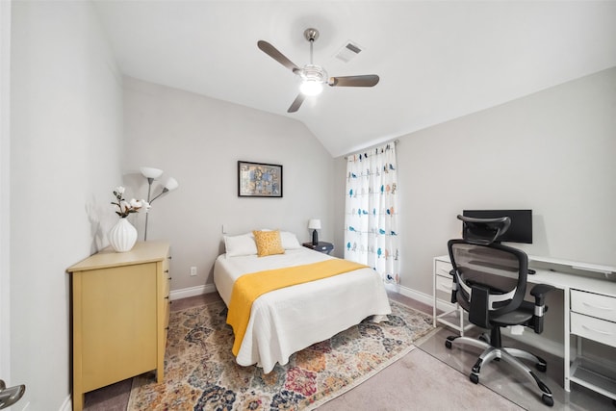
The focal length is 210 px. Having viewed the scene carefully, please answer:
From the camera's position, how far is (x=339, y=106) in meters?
3.31

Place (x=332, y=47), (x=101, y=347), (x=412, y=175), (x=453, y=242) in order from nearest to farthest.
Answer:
(x=101, y=347), (x=453, y=242), (x=332, y=47), (x=412, y=175)

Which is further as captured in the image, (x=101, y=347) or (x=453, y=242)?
(x=453, y=242)

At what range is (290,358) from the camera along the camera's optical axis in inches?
73.7

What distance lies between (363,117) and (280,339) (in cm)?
307

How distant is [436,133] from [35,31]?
3.50 metres

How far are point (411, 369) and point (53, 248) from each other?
8.42 ft

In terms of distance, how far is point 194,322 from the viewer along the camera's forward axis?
2395mm

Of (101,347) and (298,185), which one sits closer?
(101,347)

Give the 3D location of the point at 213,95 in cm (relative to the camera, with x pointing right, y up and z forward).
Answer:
(-143, 165, 322)

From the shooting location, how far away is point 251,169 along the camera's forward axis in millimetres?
3547

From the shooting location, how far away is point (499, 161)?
2.26 meters

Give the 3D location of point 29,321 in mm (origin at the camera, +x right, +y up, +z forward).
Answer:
(-1240, -518, 953)

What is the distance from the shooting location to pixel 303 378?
5.40 feet

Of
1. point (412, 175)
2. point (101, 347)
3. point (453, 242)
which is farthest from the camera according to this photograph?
point (412, 175)

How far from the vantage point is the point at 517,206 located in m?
2.13

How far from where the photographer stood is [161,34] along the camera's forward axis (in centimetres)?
214

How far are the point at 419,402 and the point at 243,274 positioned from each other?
5.71ft

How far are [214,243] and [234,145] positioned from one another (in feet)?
5.10

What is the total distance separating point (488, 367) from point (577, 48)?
8.70 ft

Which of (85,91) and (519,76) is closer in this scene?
(85,91)

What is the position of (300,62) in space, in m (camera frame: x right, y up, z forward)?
(-0.08, 1.62, 2.41)

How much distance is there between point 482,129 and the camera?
239 centimetres
